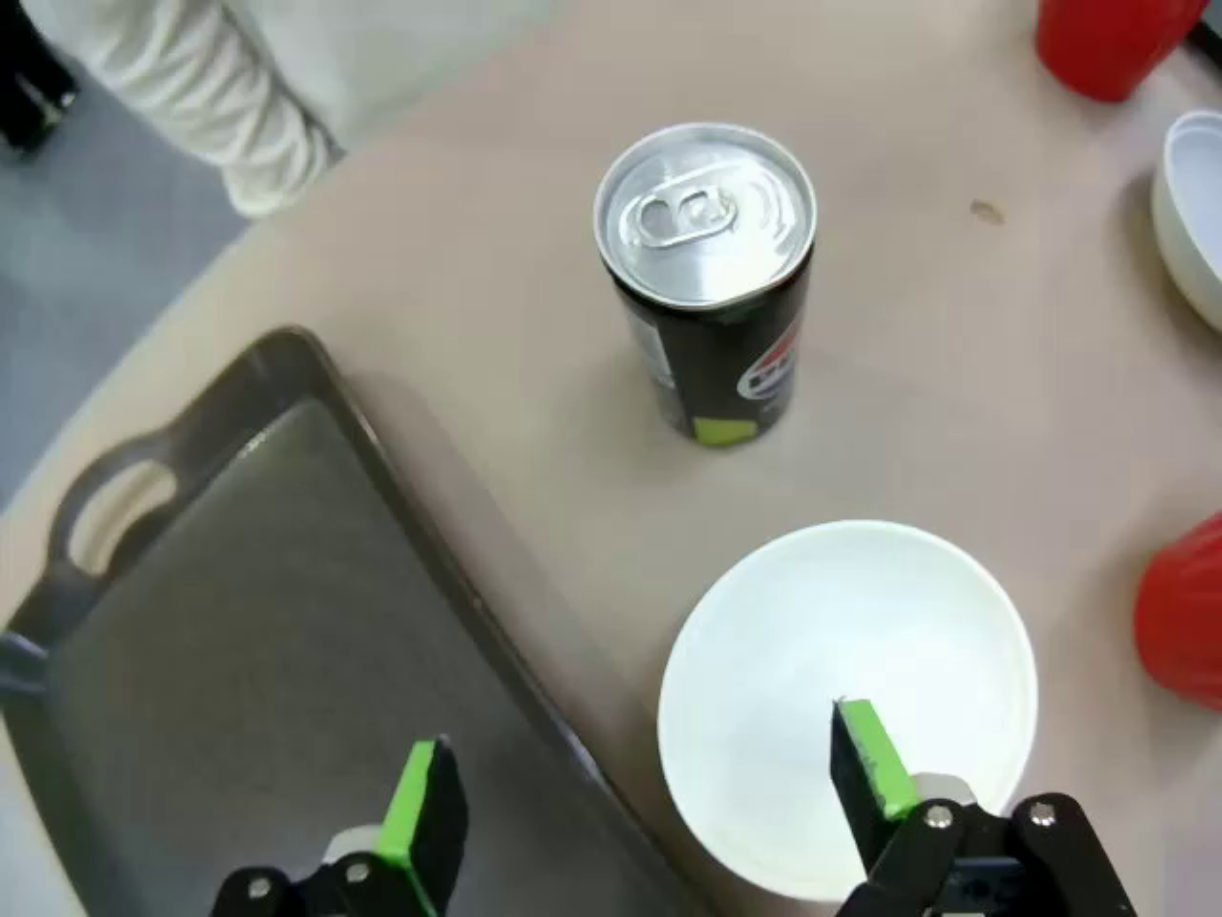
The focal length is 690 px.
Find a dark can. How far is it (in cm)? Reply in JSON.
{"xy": [707, 214], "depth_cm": 14.6}
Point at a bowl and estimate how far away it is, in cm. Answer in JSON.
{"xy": [875, 612], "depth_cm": 18.3}
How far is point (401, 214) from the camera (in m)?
0.297
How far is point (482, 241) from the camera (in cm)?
28.5
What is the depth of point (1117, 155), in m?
0.245
